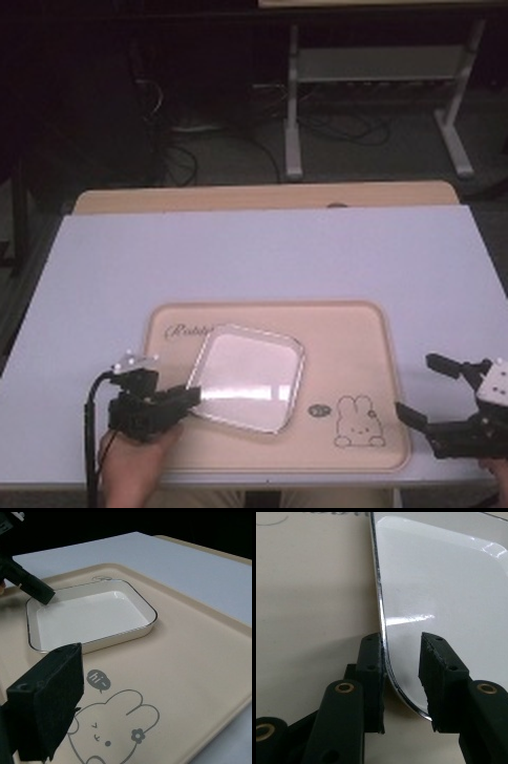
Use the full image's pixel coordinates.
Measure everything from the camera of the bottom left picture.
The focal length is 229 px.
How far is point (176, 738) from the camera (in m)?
0.177
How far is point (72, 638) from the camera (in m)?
0.282
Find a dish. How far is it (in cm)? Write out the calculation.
Location: (88, 615)
Edge pixels: (28, 631), (148, 604)
Size in pixels = √((148 - 28)² + (631 - 604)²) = 123 px
Actual size ≈ 15.8 cm
Depth = focal length · actual size / size in pixels = 229 · 15.8 / 123 = 29.4 cm
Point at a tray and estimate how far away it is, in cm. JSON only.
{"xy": [199, 658], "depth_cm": 24.8}
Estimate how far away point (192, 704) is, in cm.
20.2
